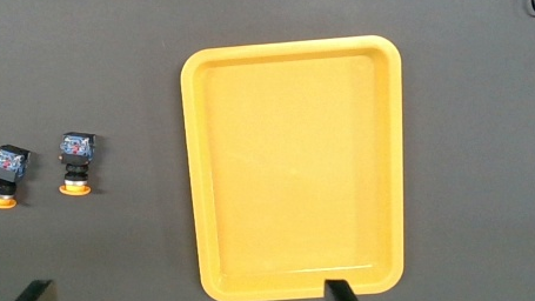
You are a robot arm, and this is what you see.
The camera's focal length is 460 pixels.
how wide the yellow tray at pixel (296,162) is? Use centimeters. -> ~26.5 centimeters
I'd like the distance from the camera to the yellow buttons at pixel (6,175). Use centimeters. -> ~58.8 centimeters
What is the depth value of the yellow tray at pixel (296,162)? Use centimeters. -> ~59.1 centimeters
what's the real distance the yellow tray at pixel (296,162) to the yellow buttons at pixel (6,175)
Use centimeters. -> ~37.7 centimeters
